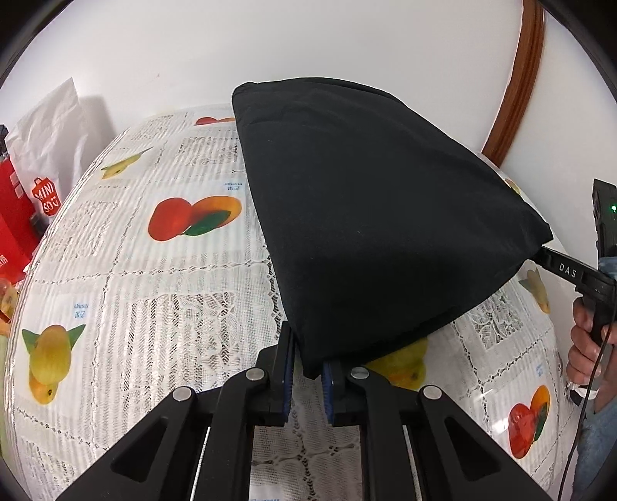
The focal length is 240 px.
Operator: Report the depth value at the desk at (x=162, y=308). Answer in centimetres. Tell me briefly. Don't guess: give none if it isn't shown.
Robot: Estimated at 13.1 cm.
